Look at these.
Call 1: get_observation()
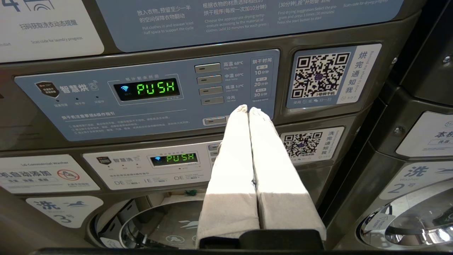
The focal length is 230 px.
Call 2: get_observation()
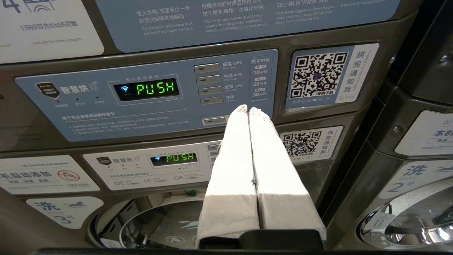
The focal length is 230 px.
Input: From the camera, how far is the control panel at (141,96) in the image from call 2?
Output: 26.6 centimetres.
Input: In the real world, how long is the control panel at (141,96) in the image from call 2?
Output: 27.8 centimetres.
